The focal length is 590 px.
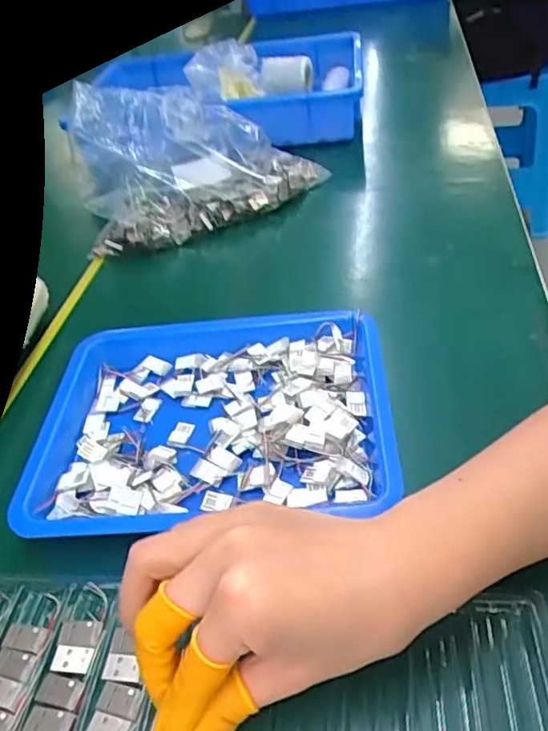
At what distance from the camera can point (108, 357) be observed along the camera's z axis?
1.418 ft

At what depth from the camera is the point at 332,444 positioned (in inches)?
13.59

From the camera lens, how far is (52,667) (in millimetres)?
276

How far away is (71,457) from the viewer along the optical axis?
376mm

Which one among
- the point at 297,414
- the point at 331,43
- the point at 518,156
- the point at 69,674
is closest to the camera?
the point at 69,674

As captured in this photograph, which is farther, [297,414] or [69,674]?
[297,414]

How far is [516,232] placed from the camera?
1.716ft

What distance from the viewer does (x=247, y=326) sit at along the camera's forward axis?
423 millimetres

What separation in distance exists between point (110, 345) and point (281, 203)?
25.2 centimetres

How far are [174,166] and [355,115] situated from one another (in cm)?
21.7

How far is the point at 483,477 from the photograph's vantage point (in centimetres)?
25.8

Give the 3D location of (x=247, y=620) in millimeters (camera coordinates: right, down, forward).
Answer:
(-9, 90, 207)

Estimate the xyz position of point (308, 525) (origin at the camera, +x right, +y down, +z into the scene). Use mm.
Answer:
(15, 67, 247)

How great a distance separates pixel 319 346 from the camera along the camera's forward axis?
0.410m

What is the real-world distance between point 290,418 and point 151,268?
28.0 cm

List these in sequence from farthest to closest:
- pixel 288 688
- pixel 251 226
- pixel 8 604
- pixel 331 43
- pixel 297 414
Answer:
1. pixel 331 43
2. pixel 251 226
3. pixel 297 414
4. pixel 8 604
5. pixel 288 688

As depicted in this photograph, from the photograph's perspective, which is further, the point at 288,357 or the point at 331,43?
the point at 331,43

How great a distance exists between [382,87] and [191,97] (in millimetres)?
350

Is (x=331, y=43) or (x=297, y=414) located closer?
(x=297, y=414)

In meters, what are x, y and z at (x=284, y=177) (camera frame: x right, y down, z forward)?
(0.010, -0.191, 0.599)

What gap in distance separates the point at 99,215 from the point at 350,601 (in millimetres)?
479

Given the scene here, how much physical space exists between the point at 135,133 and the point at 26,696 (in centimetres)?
56.3

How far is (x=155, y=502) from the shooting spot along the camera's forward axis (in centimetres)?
33.1
